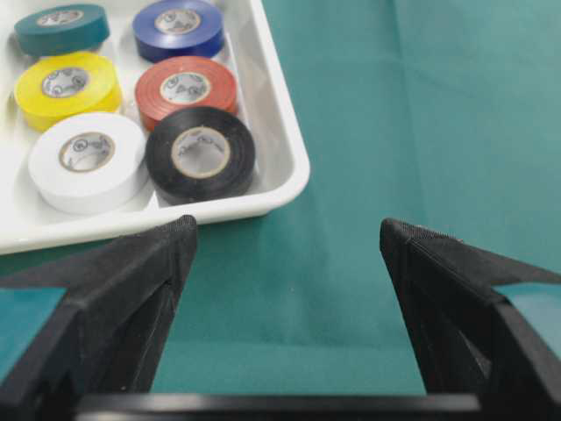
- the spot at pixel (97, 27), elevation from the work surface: 31mm
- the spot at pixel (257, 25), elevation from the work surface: 43mm
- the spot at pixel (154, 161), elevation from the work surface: 29mm
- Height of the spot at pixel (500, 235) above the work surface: 0mm
